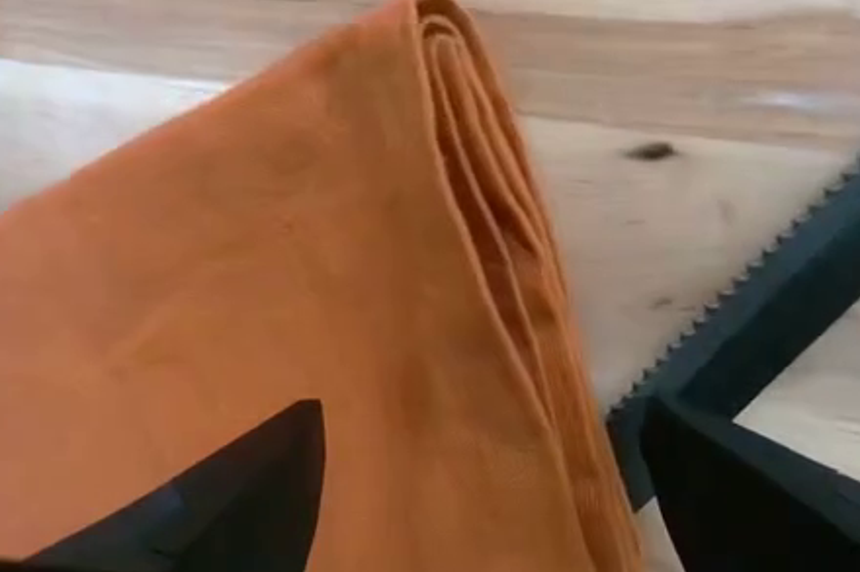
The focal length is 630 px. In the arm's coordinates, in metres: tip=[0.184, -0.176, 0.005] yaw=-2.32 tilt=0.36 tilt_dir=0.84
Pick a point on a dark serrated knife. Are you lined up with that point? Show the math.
Dark serrated knife: at (847, 235)
Going straight down, the gripper lands at: (500, 396)
Offset right in the picture ≈ 0.051 m
Offset up in the picture ≈ 0.034 m
Picture right, in the arm's axes = (cos(yaw), sin(yaw)) = (cos(-2.32), sin(-2.32)) = (-0.681, -0.732)
Picture up, in the arm's axes = (-sin(yaw), cos(yaw)) = (0.732, -0.681)
Move = offset right * picture right + offset up * picture up = 0.051 * (-0.681, -0.732) + 0.034 * (0.732, -0.681) = (-0.010, -0.060) m
Target = tip + move = (0.184, -0.176) + (-0.010, -0.060) = (0.174, -0.236) m
Length of the move = sqrt((-0.010)^2 + (-0.060)^2) = 0.061 m
Lined up (within 0.02 m)? 0.061 >= 0.02, so no
